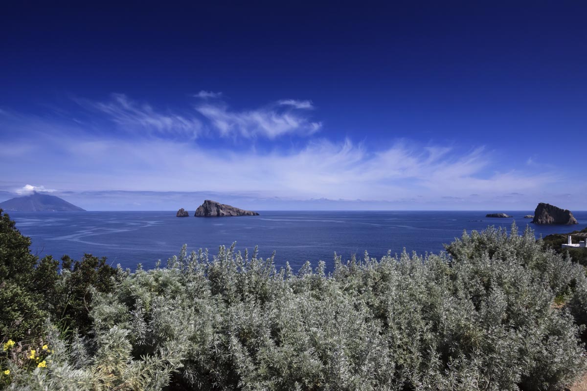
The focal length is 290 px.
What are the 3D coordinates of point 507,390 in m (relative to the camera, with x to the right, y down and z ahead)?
(3.37, 3.07, 4.54)

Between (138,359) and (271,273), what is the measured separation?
11.8ft

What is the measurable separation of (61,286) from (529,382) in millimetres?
9262

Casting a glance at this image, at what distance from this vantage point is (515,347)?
4.57 metres

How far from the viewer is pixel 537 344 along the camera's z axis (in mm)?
5371

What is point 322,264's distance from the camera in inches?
310

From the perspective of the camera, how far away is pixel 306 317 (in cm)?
499

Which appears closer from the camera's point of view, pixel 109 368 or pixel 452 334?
pixel 109 368

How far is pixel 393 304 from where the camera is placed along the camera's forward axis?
5984 millimetres

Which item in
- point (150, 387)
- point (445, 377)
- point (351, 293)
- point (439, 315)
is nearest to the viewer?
point (150, 387)

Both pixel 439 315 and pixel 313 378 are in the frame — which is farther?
pixel 439 315

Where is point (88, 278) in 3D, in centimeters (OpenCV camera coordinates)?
(-441, 179, 622)

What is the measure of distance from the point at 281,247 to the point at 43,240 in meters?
48.7

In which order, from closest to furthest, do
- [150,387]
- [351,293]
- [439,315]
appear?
[150,387], [439,315], [351,293]

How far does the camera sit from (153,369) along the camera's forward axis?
3883 millimetres

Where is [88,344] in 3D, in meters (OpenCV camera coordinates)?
(-3.59, 2.61, 5.05)

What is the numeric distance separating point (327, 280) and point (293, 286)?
2.98 feet

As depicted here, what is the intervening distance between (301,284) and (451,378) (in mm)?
3868

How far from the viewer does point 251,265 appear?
711 centimetres

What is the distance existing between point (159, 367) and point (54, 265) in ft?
12.8

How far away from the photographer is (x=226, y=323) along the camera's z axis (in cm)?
469

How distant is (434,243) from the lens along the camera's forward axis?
5466 centimetres
